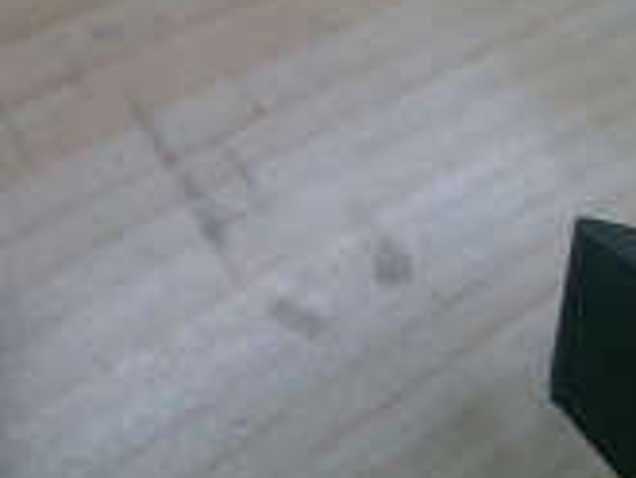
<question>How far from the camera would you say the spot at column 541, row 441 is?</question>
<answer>about 5.2 inches</answer>
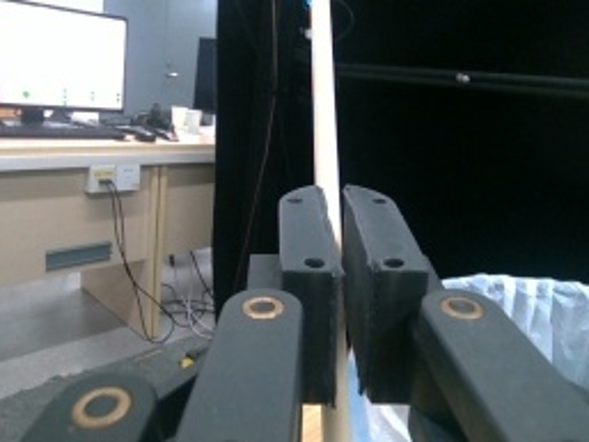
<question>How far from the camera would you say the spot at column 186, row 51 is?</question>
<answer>about 205.1 inches</answer>
